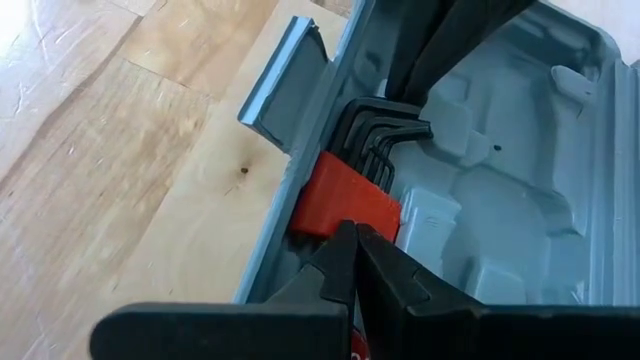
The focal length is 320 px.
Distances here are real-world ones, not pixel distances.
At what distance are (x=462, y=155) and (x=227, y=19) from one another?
0.394 feet

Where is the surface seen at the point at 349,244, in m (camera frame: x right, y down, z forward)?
(0.007, 0.017, 0.087)

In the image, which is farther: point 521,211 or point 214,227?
point 521,211

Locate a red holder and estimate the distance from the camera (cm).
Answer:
(345, 204), 11.7 cm

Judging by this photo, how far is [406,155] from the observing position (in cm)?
14.1

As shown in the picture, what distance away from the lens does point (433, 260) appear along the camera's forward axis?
4.89 inches

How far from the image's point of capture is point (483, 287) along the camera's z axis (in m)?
0.128

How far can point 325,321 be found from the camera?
0.115ft

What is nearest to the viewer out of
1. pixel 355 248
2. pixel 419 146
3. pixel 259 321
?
pixel 259 321

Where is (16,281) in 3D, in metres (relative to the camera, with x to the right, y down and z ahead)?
(-0.096, 0.031, 0.100)

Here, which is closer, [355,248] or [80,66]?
[355,248]

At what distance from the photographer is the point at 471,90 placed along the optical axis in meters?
0.157

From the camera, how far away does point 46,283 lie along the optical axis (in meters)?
0.102

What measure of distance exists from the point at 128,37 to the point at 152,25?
0.011 m

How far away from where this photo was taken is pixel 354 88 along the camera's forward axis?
0.435 feet

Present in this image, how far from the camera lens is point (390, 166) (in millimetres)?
134

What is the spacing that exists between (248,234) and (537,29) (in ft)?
0.562
